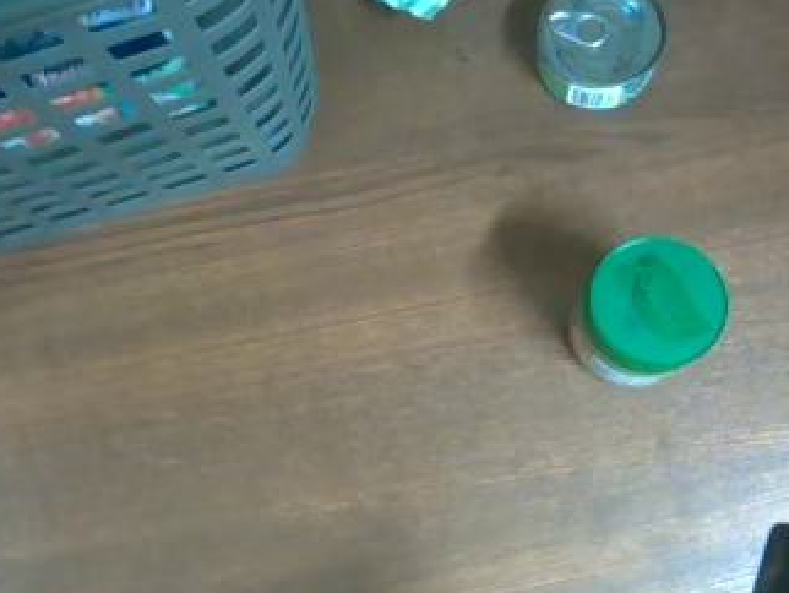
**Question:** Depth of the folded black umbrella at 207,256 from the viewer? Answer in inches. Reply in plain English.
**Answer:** The camera can't see the folded black umbrella from here.

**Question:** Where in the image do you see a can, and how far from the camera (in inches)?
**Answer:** 599,37, 18.8 in

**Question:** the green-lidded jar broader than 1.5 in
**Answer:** Yes

